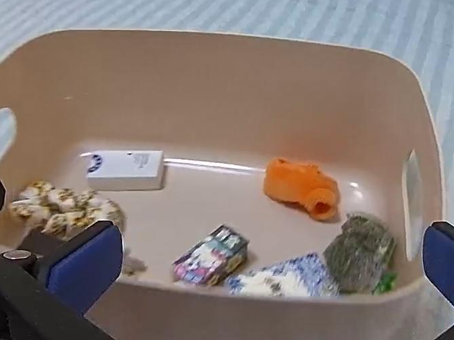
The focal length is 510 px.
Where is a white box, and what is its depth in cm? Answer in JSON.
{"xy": [125, 168], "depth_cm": 38.7}
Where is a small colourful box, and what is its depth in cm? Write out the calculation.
Location: (211, 256)
Edges: (198, 244), (226, 279)
Span in the image = sqrt((226 - 198)^2 + (279 - 244)^2) = 45 px
Physical span: about 3.0 cm
Distance from the camera = focal length * physical span / span in the image = 510 * 3.0 / 45 = 34.0 cm
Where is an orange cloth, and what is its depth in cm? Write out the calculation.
Location: (301, 183)
Edges: (265, 169), (339, 203)
Span in the image = sqrt((339 - 265)^2 + (203 - 169)^2) = 81 px
Physical span: about 6.2 cm
Distance from the camera = focal length * physical span / span in the image = 510 * 6.2 / 81 = 39.0 cm
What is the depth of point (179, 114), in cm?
39.3
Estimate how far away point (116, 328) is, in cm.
22.8
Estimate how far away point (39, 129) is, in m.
0.375
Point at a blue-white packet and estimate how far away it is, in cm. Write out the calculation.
Location: (283, 282)
Edges: (235, 275), (330, 275)
Span in the image = 330 - 235 = 95 px
Physical span: about 6.0 cm
Distance from the camera = focal length * physical span / span in the image = 510 * 6.0 / 95 = 32.2 cm
